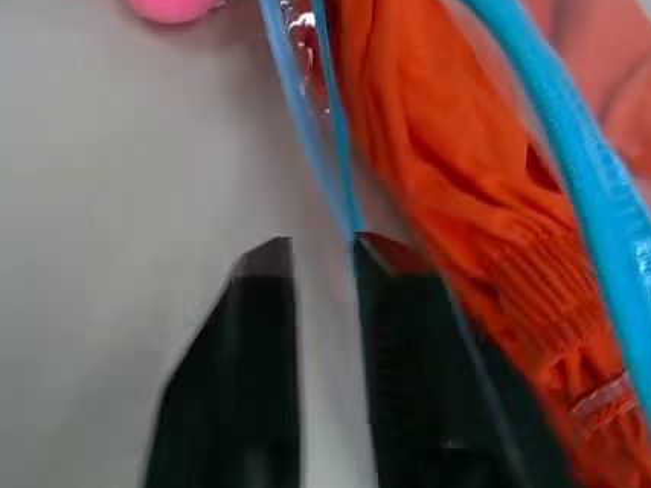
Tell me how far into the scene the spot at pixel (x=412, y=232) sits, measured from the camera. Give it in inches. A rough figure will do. 7in
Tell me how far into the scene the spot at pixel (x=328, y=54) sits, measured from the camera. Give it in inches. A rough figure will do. 7in
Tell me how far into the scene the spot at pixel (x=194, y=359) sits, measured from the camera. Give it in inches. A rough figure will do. 3in
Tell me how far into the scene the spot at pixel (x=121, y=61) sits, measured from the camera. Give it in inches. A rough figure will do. 7in
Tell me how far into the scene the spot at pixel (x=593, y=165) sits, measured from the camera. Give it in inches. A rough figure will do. 4in
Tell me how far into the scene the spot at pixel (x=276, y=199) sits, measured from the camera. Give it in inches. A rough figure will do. 7in
